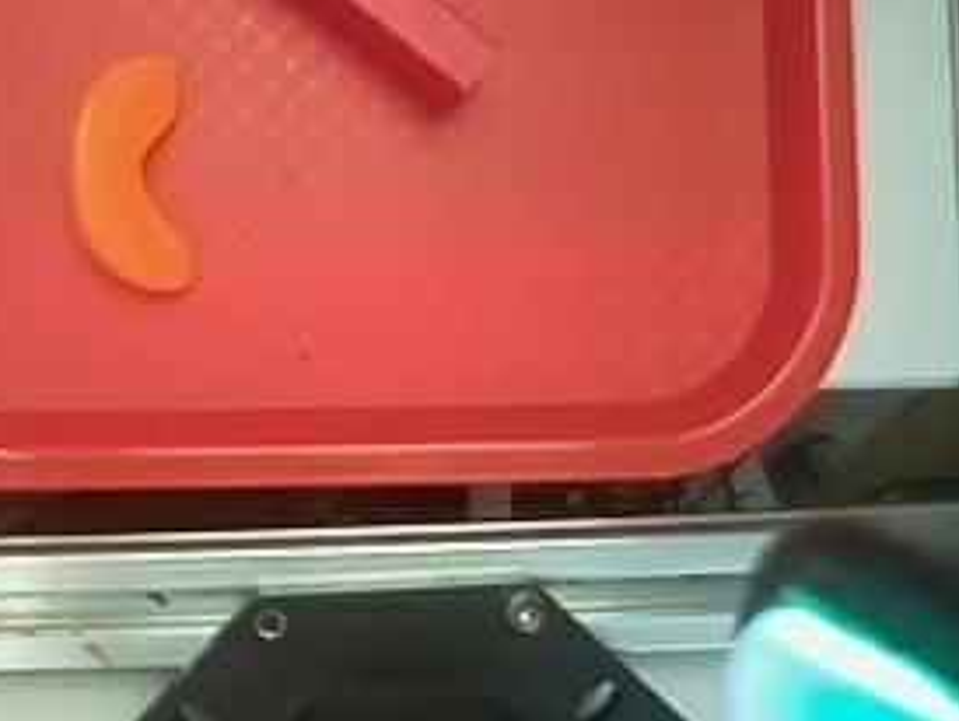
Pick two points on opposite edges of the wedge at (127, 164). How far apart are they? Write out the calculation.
Actual size ~ 5.7 cm
Endpoints: (120, 65), (136, 289)
Size in pixels = sqrt((136 - 120)**2 + (289 - 65)**2) = 225 px
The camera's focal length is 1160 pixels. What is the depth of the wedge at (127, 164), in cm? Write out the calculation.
Depth = focal length * actual size / size in pixels = 1160 * 5.7 / 225 = 29.4 cm
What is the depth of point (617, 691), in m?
0.280
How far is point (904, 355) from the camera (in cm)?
32.4
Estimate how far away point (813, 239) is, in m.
0.303
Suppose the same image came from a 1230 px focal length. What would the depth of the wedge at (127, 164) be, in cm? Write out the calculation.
Depth = focal length * actual size / size in pixels = 1230 * 5.7 / 225 = 31.2 cm
